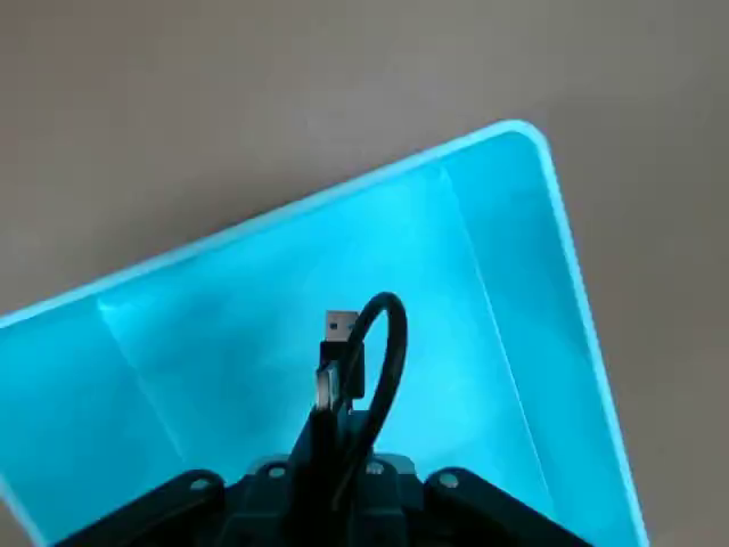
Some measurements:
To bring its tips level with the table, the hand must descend 11.4cm.
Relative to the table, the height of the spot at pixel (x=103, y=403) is 2.9cm.
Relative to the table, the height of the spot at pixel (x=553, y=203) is 9.1cm.
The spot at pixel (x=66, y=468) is 6.9cm above the table.
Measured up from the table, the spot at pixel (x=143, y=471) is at 2.8cm.
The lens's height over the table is 25.5cm.
